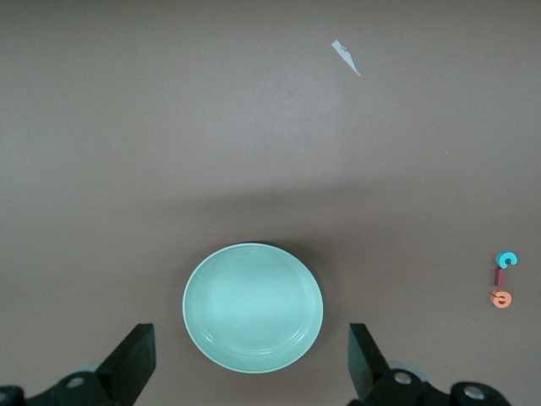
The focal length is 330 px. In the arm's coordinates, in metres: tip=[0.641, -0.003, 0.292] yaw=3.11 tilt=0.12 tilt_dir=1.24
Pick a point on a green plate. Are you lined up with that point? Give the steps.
Green plate: pixel (252, 304)
Where the gripper would land: (273, 208)
Offset right in the picture ≈ -0.034 m
Offset up in the picture ≈ -0.139 m
Picture right, in the arm's axes = (cos(yaw), sin(yaw)) = (cos(3.11), sin(3.11)) = (-1.000, 0.032)
Picture up, in the arm's axes = (-sin(yaw), cos(yaw)) = (-0.032, -1.000)
Move = offset right × picture right + offset up × picture up = -0.034 × (-1.000, 0.032) + (-0.139) × (-0.032, -1.000) = (0.038, 0.138) m
Target = tip + move = (0.641, -0.003) + (0.038, 0.138) = (0.679, 0.135) m
Distance to move = √(0.038² + 0.138²) = 0.143 m
Lined up (within 0.02 m)? 0.143 ≥ 0.02, so no
